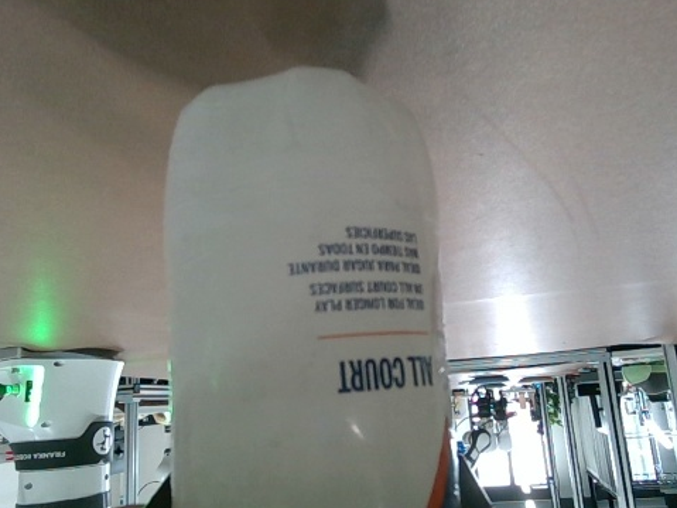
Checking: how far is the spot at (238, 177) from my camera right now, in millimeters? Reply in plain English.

In camera coordinates, the spot at (238, 177) has a depth of 117 millimeters.

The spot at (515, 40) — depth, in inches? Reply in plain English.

The range from the camera to the spot at (515, 40) is 6 inches.

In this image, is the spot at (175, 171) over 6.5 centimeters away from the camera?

yep

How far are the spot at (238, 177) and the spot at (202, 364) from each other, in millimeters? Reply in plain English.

A straight line from the spot at (238, 177) to the spot at (202, 364) would be 40 millimeters long.

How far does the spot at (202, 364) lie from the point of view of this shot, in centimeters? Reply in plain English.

Relative to the camera, the spot at (202, 364) sits at a depth of 11 centimeters.

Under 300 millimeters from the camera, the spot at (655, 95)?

yep

